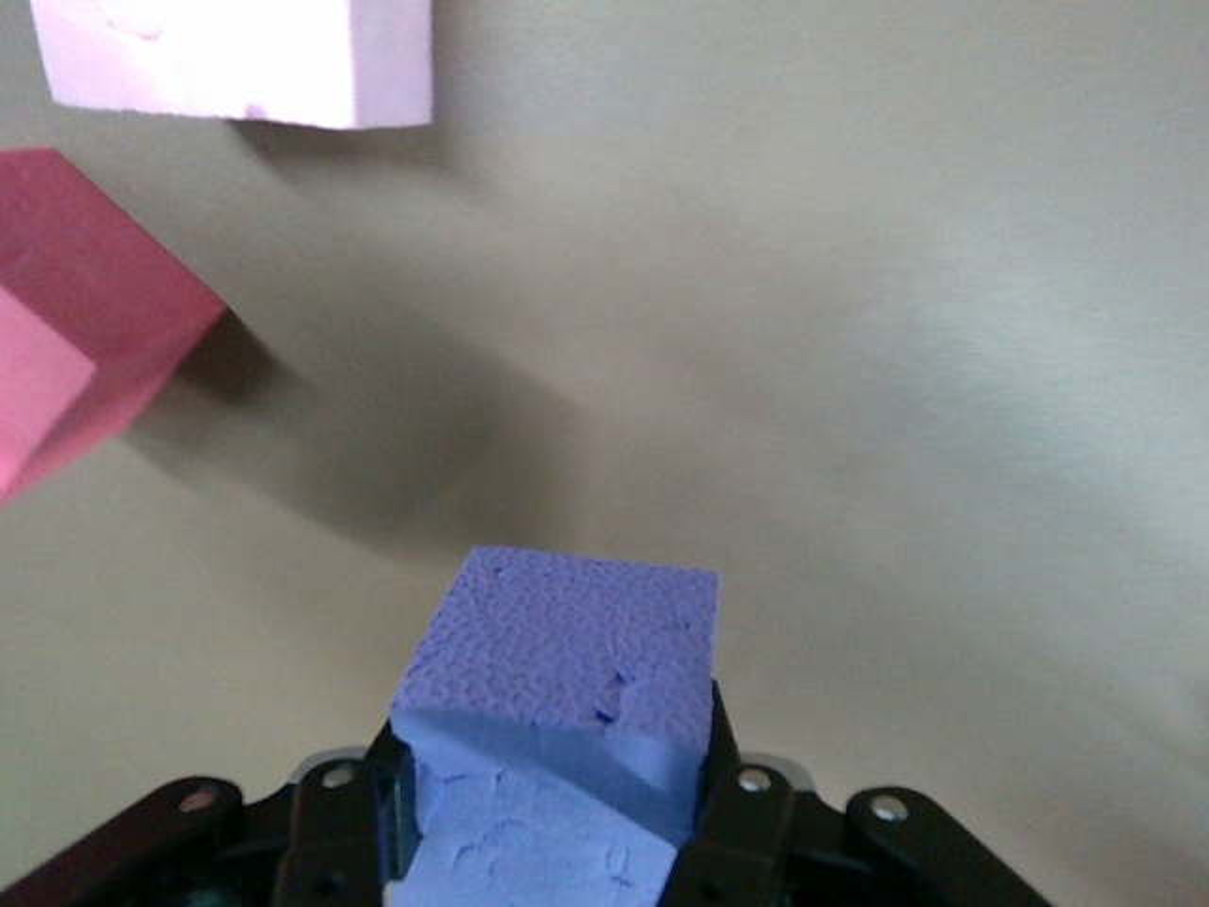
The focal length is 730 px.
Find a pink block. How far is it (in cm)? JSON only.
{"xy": [337, 65], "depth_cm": 13.6}
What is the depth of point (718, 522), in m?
0.243
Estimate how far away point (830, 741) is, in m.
0.285
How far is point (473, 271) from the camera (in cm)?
21.0
